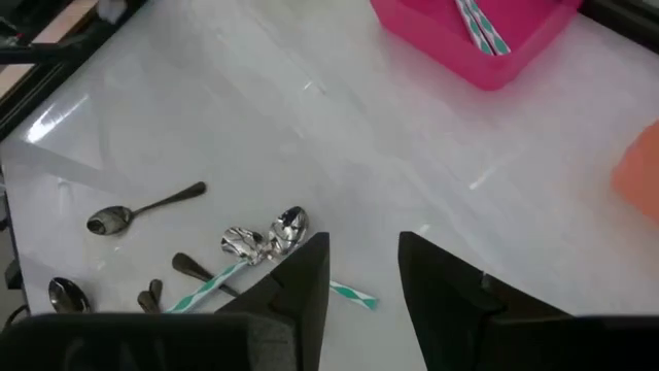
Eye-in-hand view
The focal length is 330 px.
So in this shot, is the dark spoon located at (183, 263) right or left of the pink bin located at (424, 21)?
Left.
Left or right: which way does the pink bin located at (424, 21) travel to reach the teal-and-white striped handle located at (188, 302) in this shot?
Left.
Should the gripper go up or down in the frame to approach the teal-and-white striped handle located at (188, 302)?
Down.
